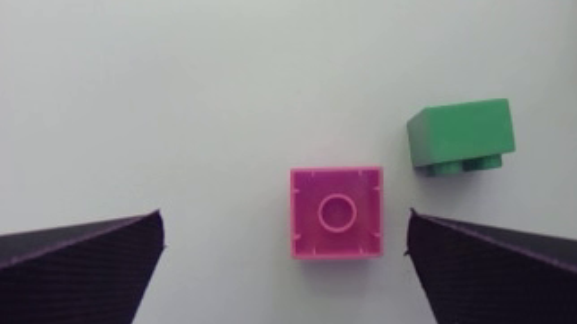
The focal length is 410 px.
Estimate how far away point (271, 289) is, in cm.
15.3
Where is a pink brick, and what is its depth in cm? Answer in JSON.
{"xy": [334, 194], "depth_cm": 13.8}
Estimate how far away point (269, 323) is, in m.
0.150
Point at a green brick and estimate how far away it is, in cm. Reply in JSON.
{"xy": [463, 138], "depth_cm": 12.5}
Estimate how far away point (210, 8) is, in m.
0.175
